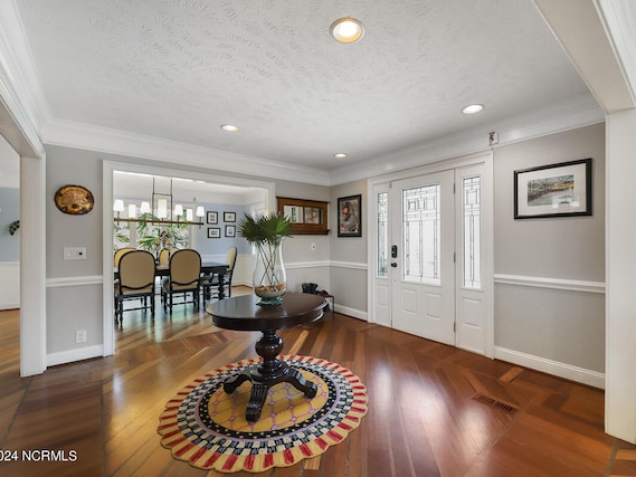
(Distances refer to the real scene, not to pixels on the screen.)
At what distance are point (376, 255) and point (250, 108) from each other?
2.59 meters

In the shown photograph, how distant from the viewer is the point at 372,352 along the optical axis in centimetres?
325

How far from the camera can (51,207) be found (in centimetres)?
308

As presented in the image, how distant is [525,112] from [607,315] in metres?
1.86

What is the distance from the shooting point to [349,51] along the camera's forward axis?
1.84 m

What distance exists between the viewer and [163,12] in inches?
62.1

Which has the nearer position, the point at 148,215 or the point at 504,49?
the point at 504,49

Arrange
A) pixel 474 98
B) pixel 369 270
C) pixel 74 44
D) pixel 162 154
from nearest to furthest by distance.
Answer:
pixel 74 44, pixel 474 98, pixel 162 154, pixel 369 270

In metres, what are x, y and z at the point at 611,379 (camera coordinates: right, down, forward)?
(1.86, 0.89, 1.78)

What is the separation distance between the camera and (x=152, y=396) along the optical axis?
2.44 meters

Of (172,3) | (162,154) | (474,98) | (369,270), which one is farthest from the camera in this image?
(369,270)

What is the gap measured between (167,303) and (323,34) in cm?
567

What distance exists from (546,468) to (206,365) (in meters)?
2.76

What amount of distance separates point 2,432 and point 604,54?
4002 millimetres

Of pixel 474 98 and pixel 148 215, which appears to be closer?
pixel 474 98

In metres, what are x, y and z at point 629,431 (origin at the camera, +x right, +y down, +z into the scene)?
(1.91, 1.18, 1.71)

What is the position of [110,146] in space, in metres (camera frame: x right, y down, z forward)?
(-2.21, -0.98, 3.33)

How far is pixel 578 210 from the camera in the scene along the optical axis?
2435 millimetres

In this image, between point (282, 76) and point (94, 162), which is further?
point (94, 162)

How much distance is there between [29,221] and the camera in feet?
9.46

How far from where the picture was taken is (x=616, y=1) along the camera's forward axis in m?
1.27

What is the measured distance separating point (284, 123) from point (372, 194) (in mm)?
1844

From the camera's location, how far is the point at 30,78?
2199mm
